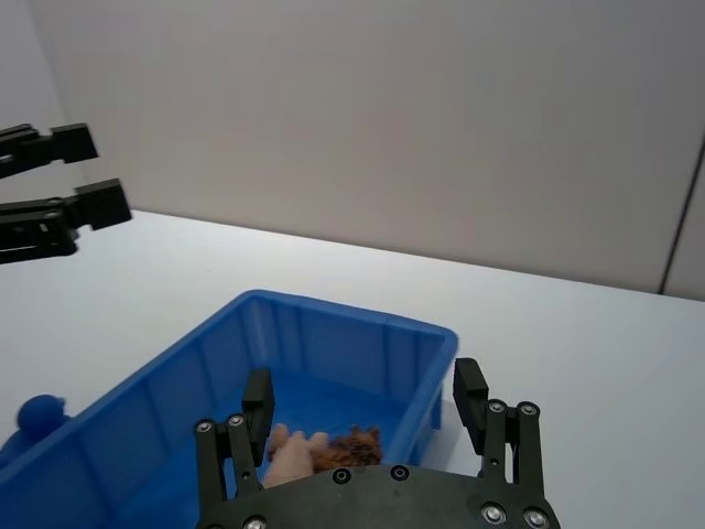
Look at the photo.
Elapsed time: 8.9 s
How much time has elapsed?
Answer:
8.9 seconds
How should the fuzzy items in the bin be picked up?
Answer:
Gently, with a soft squeeze.
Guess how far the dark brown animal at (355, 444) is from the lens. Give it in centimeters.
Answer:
26.1 centimeters.
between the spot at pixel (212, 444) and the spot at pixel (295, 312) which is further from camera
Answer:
The spot at pixel (295, 312).
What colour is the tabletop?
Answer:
The tabletop is white.
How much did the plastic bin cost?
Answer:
I can't tell its price from the photo.
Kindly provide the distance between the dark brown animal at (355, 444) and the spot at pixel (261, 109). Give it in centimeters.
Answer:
46.8 centimeters.
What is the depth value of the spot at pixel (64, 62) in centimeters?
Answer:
71.4 centimeters.
